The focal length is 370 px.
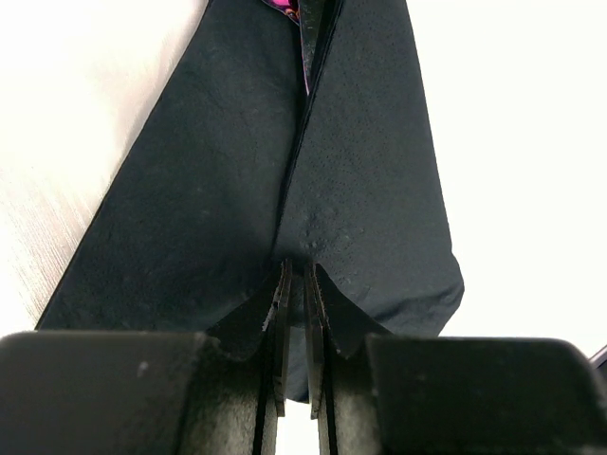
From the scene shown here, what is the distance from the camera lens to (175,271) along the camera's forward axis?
136 mm

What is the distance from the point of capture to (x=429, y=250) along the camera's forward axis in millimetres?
180

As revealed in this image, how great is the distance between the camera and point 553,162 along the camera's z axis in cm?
22.1

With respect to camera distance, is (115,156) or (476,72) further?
(476,72)

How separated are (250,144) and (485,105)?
0.413ft

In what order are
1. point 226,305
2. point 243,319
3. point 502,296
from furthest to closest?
point 502,296 → point 226,305 → point 243,319

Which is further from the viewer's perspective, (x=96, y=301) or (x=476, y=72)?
(x=476, y=72)

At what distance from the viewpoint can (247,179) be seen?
0.14m

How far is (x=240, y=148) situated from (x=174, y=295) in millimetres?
59

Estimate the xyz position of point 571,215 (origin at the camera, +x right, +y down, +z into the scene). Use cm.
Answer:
(17.4, -0.9, 24.0)

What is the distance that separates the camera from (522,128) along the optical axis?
0.664 feet

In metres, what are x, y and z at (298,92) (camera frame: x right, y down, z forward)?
(-0.002, -0.051, 0.138)

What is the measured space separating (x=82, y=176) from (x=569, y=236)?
10.94 inches

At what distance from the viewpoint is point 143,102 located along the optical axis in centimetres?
11.9

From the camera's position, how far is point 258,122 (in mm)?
135

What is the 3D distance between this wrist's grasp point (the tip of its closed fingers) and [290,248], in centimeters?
1.1

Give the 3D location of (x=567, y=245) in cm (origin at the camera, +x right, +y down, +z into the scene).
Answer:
(17.5, 1.0, 24.5)

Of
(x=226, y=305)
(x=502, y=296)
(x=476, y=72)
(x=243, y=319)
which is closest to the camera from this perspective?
(x=243, y=319)

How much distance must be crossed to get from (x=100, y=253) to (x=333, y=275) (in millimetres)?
90

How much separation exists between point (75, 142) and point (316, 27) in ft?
0.29

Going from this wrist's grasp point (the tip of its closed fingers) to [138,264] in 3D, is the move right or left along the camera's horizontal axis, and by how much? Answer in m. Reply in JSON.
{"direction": "left", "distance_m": 0.055}

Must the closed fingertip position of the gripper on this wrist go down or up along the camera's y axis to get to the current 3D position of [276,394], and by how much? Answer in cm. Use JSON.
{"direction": "down", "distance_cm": 2.7}

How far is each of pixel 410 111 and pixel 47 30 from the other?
0.13 meters

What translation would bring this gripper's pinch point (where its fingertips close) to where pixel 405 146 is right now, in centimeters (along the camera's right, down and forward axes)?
(4.7, -5.4, 1.0)

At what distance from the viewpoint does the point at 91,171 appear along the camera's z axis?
116mm

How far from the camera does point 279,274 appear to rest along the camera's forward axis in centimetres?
13.5
